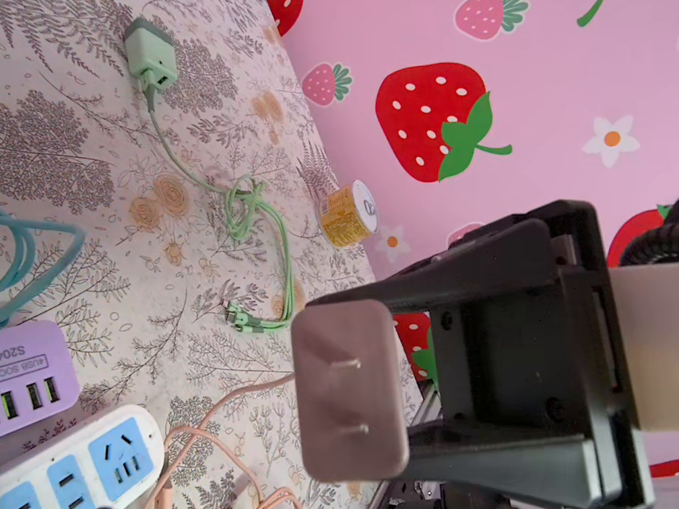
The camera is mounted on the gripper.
What distance separates the spot at pixel (653, 50) from the camera? No need to be exact. The spot at pixel (653, 50) sits about 62 cm away.
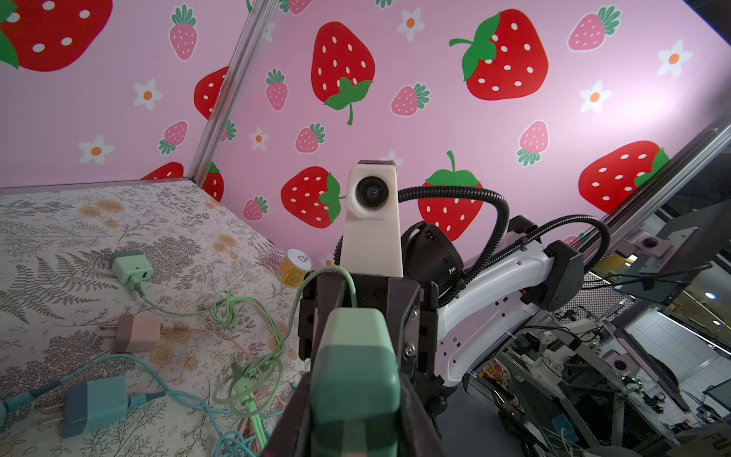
What distance separates the spot at pixel (375, 315) from the camera? No need to be exact. The spot at pixel (375, 315) sits about 11 cm away.
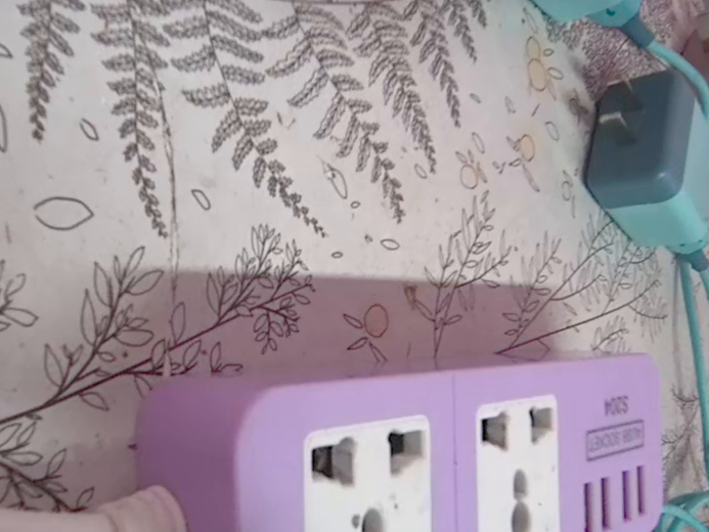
What distance separates the spot at pixel (99, 444) from the camera? No need to be exact. The spot at pixel (99, 444) sits about 12 cm away.
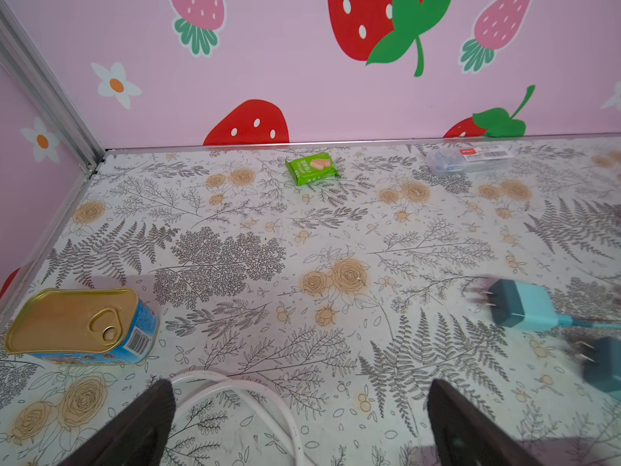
What distance separates the spot at pixel (460, 172) from the camera? No need to be exact. The spot at pixel (460, 172) sits about 42 cm away.
